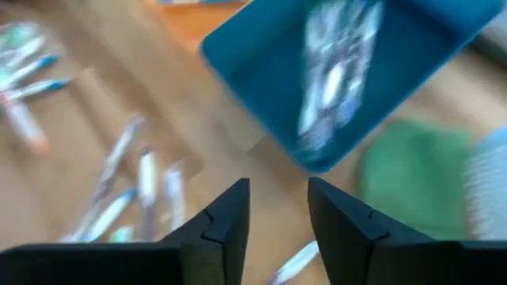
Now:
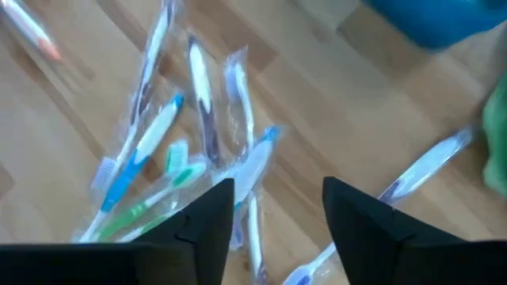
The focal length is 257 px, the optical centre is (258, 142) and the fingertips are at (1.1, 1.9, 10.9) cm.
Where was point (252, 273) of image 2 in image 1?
out of view
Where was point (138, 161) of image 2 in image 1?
[90, 240]
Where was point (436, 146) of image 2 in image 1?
[306, 246]
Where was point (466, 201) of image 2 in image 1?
out of view
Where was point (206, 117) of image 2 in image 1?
[148, 208]
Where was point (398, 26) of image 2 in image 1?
[287, 153]
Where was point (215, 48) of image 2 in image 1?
[162, 158]
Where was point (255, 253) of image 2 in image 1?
out of view
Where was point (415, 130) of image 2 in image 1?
[293, 231]
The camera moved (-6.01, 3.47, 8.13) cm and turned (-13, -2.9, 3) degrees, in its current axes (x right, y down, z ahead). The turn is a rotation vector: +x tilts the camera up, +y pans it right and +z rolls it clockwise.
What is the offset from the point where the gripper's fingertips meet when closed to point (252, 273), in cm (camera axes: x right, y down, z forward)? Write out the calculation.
In image 1: out of view, so can't triangulate
Estimated depth ≈ 19.1 cm
Right of the camera = (x - centre x) * depth / focal length = (252 - 258) * 19.1 / 257 = -0.4 cm
Down from the camera = (y - centre y) * depth / focal length = (273 - 142) * 19.1 / 257 = 9.7 cm
From the fingertips = (right, down, depth) - fingertips = (-0.4, 9.7, 19.1) - (1.1, 1.9, 10.9) = (-1.5, 7.8, 8.2) cm
Is that point where the fingertips would close? no
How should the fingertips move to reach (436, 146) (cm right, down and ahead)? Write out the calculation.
In image 1: (306, 246)
Lens distortion: small
With the camera's turn undone = (306, 246) rotated by (13, 2.9, -3) degrees = (320, 181)
Shift in x = 320 - 436 = -116 px
Pixels from centre = 320 - 258 = 62 px
Depth = (focal length * move right - pixels from centre * move ahead) / shift = (257 * (-6.01) - 62 * 8.13) / (-116) = (-1544.57 - 504.06) / (-116) = -2048.63 / (-116) = 17.7 cm
Right of the camera = (x - centre x) * depth / focal length = (436 - 258) * 17.7 / 257 = 12.3 cm
Down from the camera = (y - centre y) * depth / focal length = (146 - 142) * 17.7 / 257 = 0.3 cm
From the fingertips = (right, down, depth) - fingertips = (12.3, 0.3, 17.7) - (1.1, 1.9, 10.9) = (11.2, -1.6, 6.8) cm
Is that point where the fingertips would close? no
